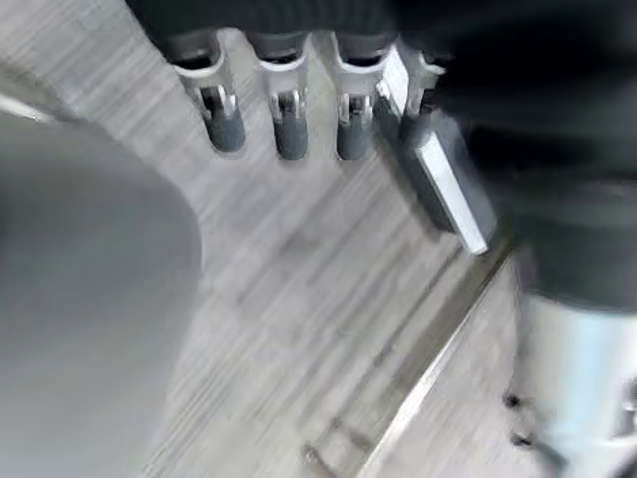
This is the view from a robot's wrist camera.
whats closer to the camera the point at [87, 213] or the point at [469, 314] -> The point at [87, 213].
Looking at this photo, what's the depth of the point at [106, 363] in mm? -> 169 mm.
From the viewpoint of this shot, is the point at [393, 391] under 500 mm away? -> No.
distance camera the point at [393, 262]
Answer in mm. -> 934 mm.
What depth does the camera see the point at [156, 274] at in mm? -> 193 mm.
How far is the point at [629, 178] from where the picture was taken in mm? -> 64 mm.
Please determine how far apart the point at [393, 391] and the point at [106, 363] are. Answer in mm. -> 962 mm.
